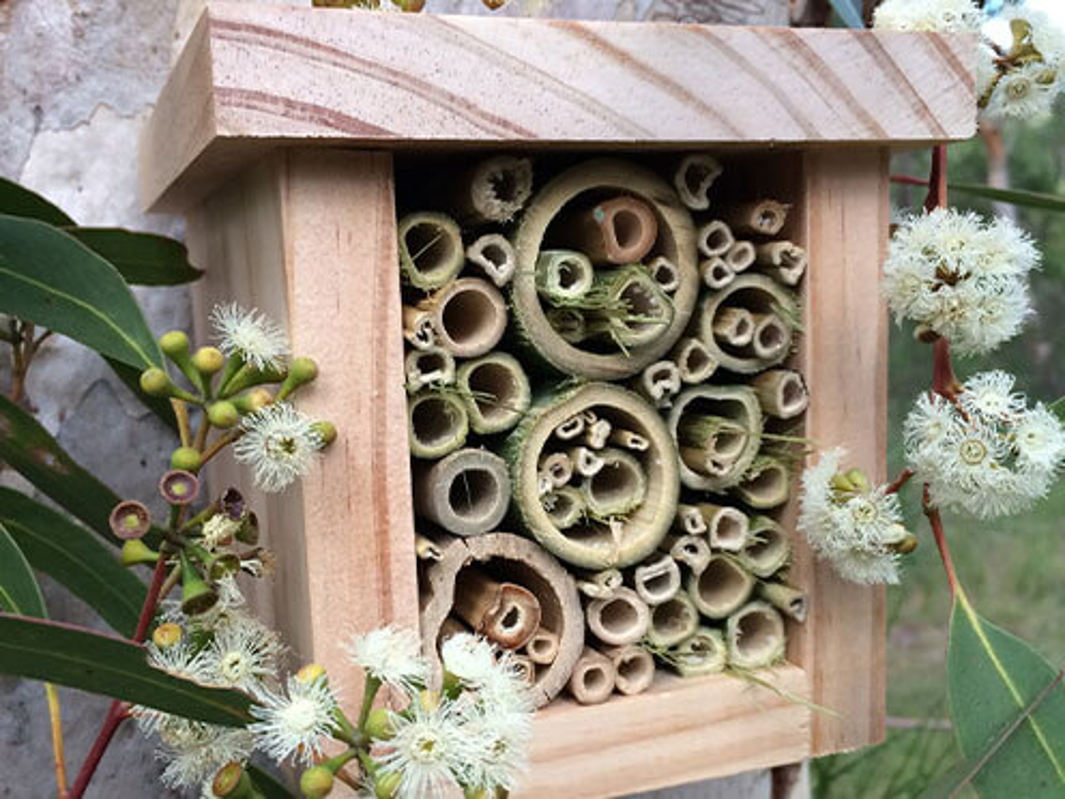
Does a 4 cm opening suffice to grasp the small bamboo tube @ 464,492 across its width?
Yes

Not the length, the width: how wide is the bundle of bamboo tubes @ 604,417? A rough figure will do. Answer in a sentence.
Side to side, the width of the bundle of bamboo tubes @ 604,417 is about 11 cm.

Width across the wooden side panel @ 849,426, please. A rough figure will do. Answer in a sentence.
The wooden side panel @ 849,426 is approximately 2 cm in width.

